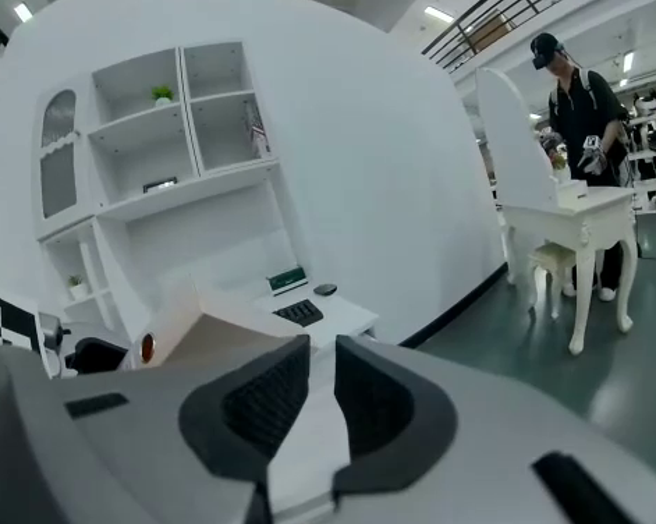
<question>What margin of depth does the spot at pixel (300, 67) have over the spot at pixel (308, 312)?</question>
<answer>The spot at pixel (300, 67) is farther by 13.1 inches.</answer>
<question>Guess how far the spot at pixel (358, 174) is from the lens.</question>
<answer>Roughly 43.2 inches from the viewpoint.</answer>
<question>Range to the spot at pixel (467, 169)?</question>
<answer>Around 58.0 inches.</answer>
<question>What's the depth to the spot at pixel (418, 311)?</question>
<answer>Around 53.2 inches.</answer>
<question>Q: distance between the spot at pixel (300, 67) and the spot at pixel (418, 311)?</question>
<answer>Best guess: 67.1 inches.</answer>
